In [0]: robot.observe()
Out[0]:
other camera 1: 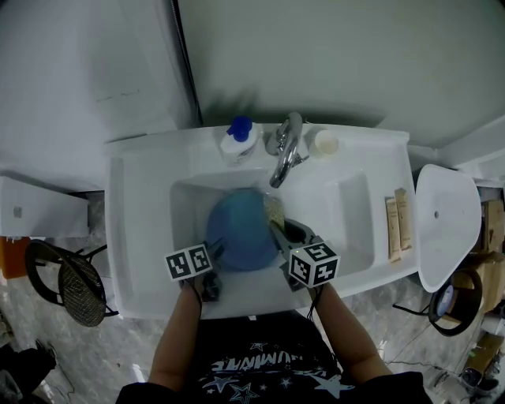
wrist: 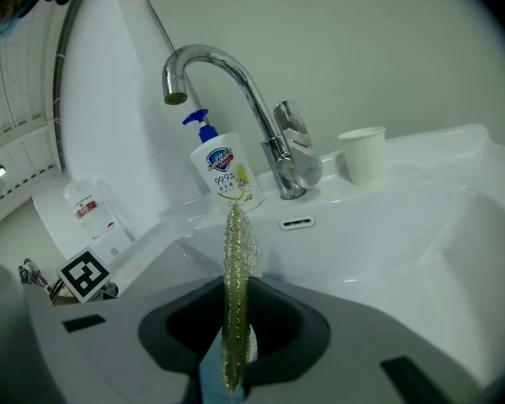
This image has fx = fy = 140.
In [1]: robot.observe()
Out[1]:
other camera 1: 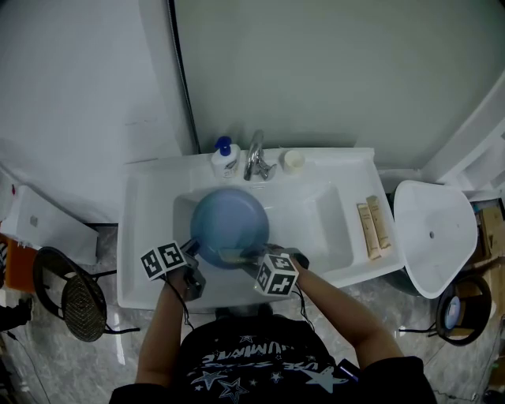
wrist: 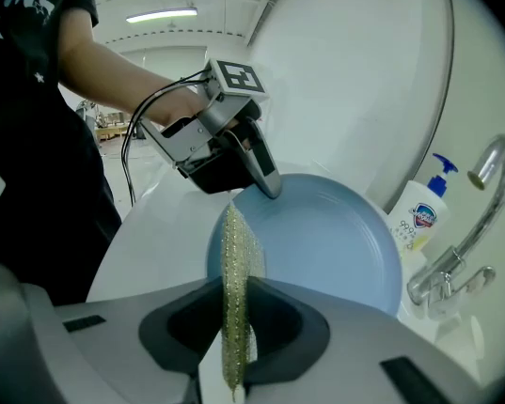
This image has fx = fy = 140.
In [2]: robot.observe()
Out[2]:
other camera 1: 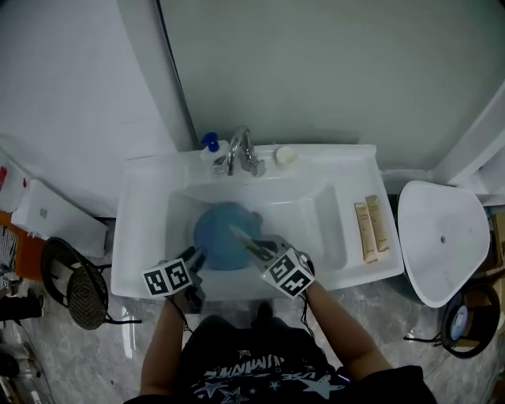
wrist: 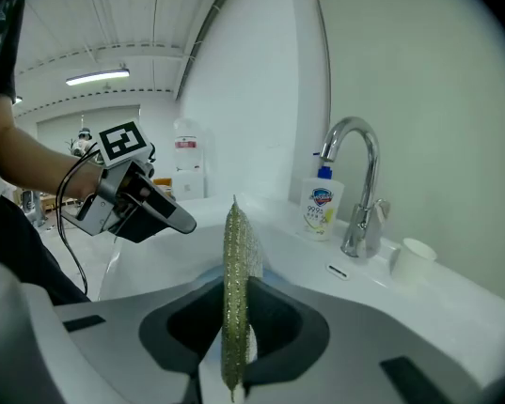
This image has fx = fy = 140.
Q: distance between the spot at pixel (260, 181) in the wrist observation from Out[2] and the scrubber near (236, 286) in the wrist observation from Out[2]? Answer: about 54.4 cm
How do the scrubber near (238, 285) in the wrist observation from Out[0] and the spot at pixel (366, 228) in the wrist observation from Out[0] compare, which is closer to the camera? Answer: the scrubber near (238, 285) in the wrist observation from Out[0]
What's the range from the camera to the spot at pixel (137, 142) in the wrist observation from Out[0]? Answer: about 39.3 cm
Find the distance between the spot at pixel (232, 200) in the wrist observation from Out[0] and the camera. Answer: about 25.0 cm
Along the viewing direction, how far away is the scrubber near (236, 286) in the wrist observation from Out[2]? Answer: about 9.2 cm
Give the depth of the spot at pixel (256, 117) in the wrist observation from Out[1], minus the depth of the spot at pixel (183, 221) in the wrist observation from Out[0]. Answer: -26.4 cm
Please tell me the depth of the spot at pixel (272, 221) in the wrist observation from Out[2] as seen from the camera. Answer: about 43.1 cm
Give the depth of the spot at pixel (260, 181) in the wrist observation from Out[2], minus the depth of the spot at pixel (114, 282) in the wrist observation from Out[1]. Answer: 50.1 cm
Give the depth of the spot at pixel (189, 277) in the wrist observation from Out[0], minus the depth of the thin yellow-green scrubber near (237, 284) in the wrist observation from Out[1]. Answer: 21.6 cm
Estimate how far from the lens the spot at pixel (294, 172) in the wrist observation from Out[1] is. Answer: about 47.7 cm
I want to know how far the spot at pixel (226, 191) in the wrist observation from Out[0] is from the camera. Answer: about 24.3 cm
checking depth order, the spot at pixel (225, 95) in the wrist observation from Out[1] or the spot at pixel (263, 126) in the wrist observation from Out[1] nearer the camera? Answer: the spot at pixel (225, 95) in the wrist observation from Out[1]
